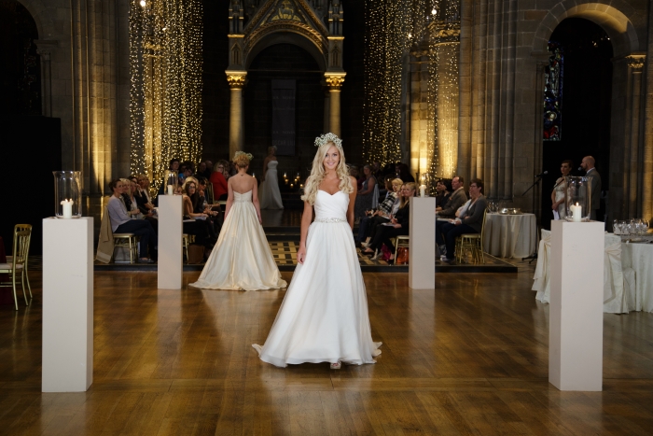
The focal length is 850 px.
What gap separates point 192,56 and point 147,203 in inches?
385

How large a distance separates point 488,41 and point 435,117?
11.2 feet

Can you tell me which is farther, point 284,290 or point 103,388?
point 284,290

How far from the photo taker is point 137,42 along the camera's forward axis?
15812 millimetres

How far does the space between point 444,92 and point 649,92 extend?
4.97 meters

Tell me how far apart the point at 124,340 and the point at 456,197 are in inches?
275

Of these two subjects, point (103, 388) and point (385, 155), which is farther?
point (385, 155)

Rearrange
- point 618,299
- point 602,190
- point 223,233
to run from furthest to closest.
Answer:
point 602,190 → point 223,233 → point 618,299

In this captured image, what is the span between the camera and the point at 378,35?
22.7 m

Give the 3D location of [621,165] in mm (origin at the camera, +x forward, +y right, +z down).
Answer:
(14156, 4931, -873)

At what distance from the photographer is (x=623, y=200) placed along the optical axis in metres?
13.9

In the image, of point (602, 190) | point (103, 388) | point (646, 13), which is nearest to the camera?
point (103, 388)

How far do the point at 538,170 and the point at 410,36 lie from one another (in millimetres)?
5974

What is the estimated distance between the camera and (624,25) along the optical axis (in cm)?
1417

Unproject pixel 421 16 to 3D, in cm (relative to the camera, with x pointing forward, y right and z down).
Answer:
(1866, 208, -444)

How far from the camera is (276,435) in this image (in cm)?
455

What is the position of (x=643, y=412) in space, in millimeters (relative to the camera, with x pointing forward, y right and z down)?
(5039, 1883, 1154)

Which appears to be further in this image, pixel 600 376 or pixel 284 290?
pixel 284 290

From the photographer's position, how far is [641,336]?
7.24 meters

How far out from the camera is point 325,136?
635cm

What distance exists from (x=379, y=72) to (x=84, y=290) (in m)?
18.2

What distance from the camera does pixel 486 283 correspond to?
34.4 feet

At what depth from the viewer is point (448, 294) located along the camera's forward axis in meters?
9.59
